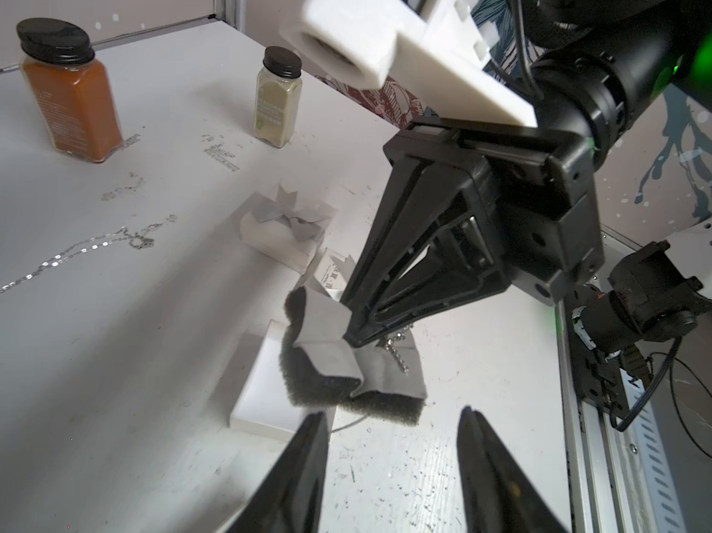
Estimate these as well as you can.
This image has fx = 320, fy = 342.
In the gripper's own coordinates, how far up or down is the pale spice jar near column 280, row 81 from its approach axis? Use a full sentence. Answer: Relative to where the jaws point in the wrist view, the pale spice jar near column 280, row 81 is 0.082 m up.
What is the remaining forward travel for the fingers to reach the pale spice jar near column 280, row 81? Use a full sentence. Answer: The approach-axis offset between the TCP and the pale spice jar near column 280, row 81 is 0.352 m.
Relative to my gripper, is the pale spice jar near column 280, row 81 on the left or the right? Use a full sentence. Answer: To line up with the pale spice jar near column 280, row 81, the gripper must shift left.
